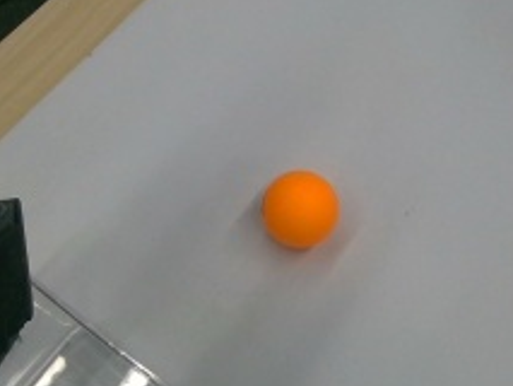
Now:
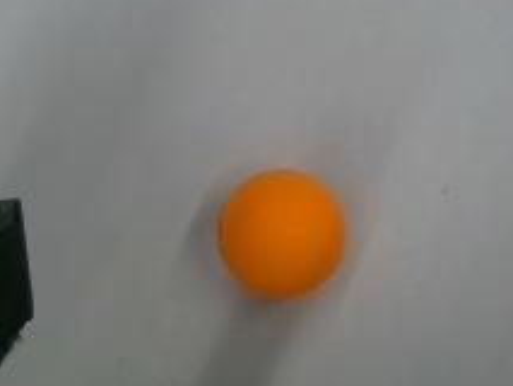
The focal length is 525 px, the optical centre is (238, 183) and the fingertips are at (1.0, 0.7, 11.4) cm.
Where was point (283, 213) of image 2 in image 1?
[298, 193]
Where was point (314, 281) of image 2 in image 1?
[313, 237]
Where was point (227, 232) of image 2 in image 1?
[263, 210]
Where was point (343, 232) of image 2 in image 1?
[335, 215]
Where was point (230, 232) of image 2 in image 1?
[264, 209]
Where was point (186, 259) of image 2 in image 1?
[235, 231]
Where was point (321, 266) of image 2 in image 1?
[318, 229]
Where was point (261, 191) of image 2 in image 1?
[286, 181]
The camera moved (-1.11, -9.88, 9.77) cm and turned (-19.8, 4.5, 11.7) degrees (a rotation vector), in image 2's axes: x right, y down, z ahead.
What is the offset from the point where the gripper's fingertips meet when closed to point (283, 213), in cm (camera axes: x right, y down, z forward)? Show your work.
Match in image 1: (298, 193)
Lens distortion: small
Without the rotation = (298, 193) rotated by (19.8, -4.5, -11.7) degrees = (240, -2)
Disparity in y = -2 - 213 = -215 px
Pixels from centre = -2 - 183 = -185 px
Depth = (focal length * move down - pixels from centre * move ahead) / disparity = (525 * (-9.88) - (-185) * 9.77) / (-215) = (-5187 - (-1807.45)) / (-215) = -3379.55 / (-215) = 15.7 cm
Right of the camera = (x - centre x) * depth / focal length = (283 - 238) * 15.7 / 525 = 1.3 cm
Down from the camera = (y - centre y) * depth / focal length = (213 - 183) * 15.7 / 525 = 0.9 cm
Offset = (right, down, depth) - fingertips = (1.3, 0.9, 15.7) - (1.0, 0.7, 11.4) = (0.3, 0.2, 4.3) cm
Between the fingers? no
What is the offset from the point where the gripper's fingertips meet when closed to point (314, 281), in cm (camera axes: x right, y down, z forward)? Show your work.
Match in image 1: (313, 237)
Lens distortion: small
Without the rotation = (313, 237) rotated by (19.8, -4.5, -11.7) degrees = (263, 42)
Disparity in y = 42 - 281 = -239 px
Pixels from centre = 42 - 183 = -141 px
Depth = (focal length * move down - pixels from centre * move ahead) / disparity = (525 * (-9.88) - (-141) * 9.77) / (-239) = (-5187 - (-1377.57)) / (-239) = -3809.43 / (-239) = 15.9 cm
Right of the camera = (x - centre x) * depth / focal length = (314 - 238) * 15.9 / 525 = 2.3 cm
Down from the camera = (y - centre y) * depth / focal length = (281 - 183) * 15.9 / 525 = 3.0 cm
Offset = (right, down, depth) - fingertips = (2.3, 3.0, 15.9) - (1.0, 0.7, 11.4) = (1.3, 2.3, 4.5) cm
Between the fingers? no
